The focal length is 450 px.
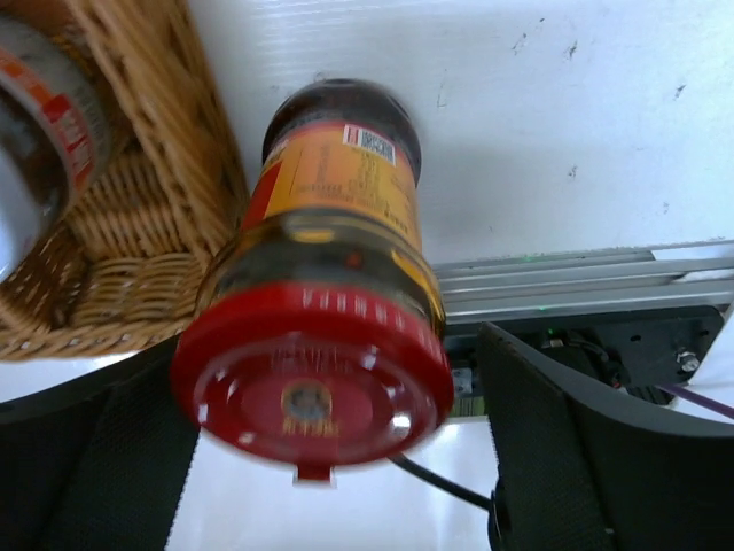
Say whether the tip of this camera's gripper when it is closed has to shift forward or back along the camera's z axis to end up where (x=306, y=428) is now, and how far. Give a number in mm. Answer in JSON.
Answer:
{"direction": "back", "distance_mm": 40}

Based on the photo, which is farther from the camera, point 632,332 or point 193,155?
point 632,332

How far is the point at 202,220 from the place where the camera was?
0.516 feet

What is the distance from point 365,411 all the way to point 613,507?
5.3 centimetres

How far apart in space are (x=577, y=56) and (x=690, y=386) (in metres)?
0.269

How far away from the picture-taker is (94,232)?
0.224 meters

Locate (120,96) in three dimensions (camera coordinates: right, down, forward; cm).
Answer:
(-7.1, -5.4, 12.9)

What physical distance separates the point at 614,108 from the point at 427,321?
151mm

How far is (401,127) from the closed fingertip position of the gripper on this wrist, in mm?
82

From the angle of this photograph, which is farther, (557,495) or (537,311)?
(537,311)

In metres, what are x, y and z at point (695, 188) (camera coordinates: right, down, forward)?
(0.159, -0.045, 0.215)

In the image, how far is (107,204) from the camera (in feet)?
0.707

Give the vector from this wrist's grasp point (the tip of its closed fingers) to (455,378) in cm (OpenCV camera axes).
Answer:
(6.8, 5.1, 16.6)

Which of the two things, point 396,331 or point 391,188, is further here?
point 391,188

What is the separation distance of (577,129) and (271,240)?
157 millimetres

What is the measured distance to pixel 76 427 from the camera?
0.247 ft

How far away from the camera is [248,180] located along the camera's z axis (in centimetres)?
21.3

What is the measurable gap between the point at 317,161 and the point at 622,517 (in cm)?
11.1

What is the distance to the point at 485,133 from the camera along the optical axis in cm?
19.8

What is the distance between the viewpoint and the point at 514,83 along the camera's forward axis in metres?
0.183

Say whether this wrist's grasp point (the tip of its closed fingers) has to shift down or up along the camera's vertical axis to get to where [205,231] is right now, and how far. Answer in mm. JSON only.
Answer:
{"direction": "up", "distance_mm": 35}

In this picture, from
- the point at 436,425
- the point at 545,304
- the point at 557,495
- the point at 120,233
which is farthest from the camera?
the point at 545,304

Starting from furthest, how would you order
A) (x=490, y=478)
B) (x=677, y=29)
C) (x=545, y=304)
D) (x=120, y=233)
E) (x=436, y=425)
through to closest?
(x=490, y=478), (x=545, y=304), (x=120, y=233), (x=677, y=29), (x=436, y=425)

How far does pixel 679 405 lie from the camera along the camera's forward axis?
0.341 m

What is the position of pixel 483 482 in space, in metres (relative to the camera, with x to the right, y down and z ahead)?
(0.110, 0.190, 0.424)

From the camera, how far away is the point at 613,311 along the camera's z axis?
276 millimetres

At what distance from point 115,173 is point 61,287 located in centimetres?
6.2
